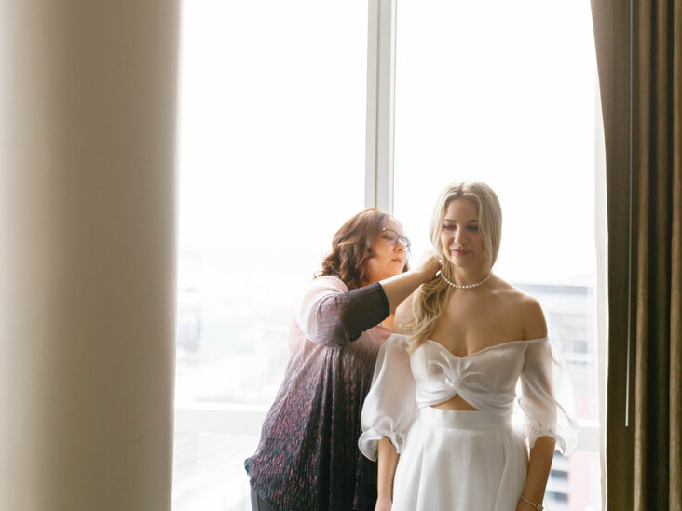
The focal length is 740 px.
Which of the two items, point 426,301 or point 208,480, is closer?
point 426,301

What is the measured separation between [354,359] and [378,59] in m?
1.10

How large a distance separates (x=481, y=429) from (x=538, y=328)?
12.4 inches

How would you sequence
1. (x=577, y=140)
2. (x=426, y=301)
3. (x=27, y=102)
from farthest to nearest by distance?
1. (x=577, y=140)
2. (x=426, y=301)
3. (x=27, y=102)

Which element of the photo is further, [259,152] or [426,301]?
[259,152]

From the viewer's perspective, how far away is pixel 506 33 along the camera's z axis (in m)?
2.62

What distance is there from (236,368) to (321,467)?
744mm

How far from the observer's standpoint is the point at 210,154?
2805 mm

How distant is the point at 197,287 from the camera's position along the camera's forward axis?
2805 mm

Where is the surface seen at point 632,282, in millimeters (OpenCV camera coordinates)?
(909, 83, 2355)

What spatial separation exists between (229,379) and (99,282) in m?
1.30

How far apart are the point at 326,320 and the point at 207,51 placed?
4.21ft

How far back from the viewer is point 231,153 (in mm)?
2801

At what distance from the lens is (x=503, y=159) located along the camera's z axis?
2618mm

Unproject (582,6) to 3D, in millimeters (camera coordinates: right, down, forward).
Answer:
(841, -866, 2570)

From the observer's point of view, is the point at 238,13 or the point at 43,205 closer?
the point at 43,205

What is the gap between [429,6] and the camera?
2649mm

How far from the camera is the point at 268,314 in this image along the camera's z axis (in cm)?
279

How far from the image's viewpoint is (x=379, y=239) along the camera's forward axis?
2.28 m

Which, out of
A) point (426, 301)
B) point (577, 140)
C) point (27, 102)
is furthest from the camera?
point (577, 140)

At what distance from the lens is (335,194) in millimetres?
2739

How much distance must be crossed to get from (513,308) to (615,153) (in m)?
0.68

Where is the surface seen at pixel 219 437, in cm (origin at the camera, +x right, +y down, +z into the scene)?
(-46, 68, 280)
